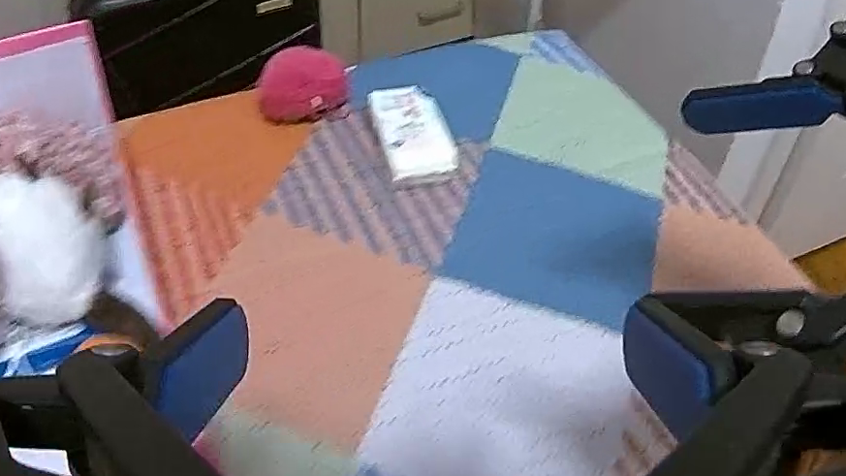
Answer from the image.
Looking at the image, the black suitcase seen at x=197, y=17 is positioned relative to the small white packet seen at x=415, y=136 in this vertical direction: up.
Going from the white plush toy seen at x=42, y=233 to the round pink pompom seen at x=303, y=86 in camera left/right, up/down and forward/back terms: 0.104 m right, 0.082 m up and 0.169 m forward.
the depth move for the black suitcase seen at x=197, y=17 to reach the white plush toy seen at x=42, y=233, relative to the camera, is closer
direction to move the small white packet seen at x=415, y=136 to reach the black suitcase seen at x=197, y=17, left or right: left
